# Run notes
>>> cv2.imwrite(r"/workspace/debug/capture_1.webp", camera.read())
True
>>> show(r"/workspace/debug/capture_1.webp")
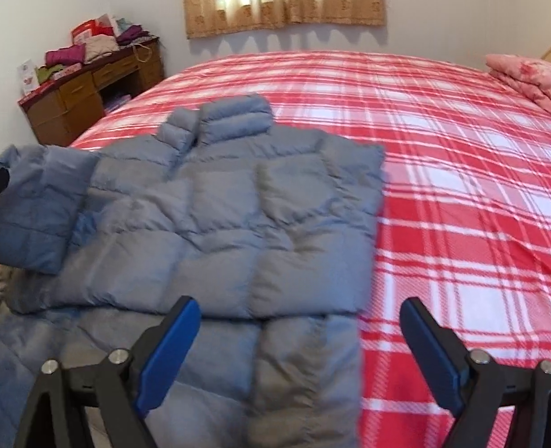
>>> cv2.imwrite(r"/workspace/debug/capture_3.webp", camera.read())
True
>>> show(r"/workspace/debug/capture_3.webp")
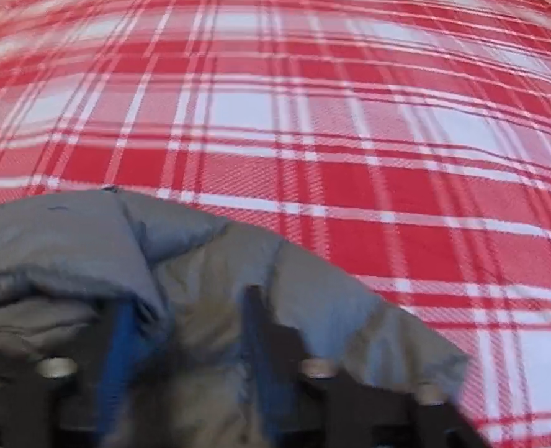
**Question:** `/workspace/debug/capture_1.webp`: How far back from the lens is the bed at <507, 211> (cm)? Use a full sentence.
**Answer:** In camera coordinates, the bed at <507, 211> has a depth of 23.3 cm.

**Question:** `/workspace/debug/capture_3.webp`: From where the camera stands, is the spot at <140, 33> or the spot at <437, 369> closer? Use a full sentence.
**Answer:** Weighing the spot at <140, 33> against the spot at <437, 369> for camera distance, the nearer is the spot at <437, 369>.

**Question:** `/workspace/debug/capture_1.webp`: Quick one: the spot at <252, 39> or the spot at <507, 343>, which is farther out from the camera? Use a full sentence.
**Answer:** Of the spot at <507, 343> and the spot at <252, 39>, the camera is farther from the spot at <252, 39>.

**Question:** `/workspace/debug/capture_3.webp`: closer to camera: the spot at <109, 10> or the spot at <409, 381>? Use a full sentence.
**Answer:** Of the spot at <109, 10> and the spot at <409, 381>, the lower depth value goes to the spot at <409, 381>.

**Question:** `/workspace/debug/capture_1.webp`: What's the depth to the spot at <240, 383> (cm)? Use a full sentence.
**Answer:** The camera is separated from the spot at <240, 383> by 14.9 cm.

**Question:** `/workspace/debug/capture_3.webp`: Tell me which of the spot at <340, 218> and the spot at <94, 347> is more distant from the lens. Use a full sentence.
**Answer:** Of the pair the spot at <340, 218> and the spot at <94, 347>, the one farther out is the spot at <340, 218>.

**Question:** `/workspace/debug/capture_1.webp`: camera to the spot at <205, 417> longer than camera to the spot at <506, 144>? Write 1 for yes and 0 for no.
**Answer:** 0

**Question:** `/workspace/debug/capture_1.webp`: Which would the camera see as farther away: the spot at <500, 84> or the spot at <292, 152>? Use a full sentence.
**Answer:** Of the spot at <500, 84> and the spot at <292, 152>, the more remote from the camera is the spot at <500, 84>.

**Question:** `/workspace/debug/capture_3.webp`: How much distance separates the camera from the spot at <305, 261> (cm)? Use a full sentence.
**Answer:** Relative to the camera, the spot at <305, 261> sits at a depth of 17.1 cm.

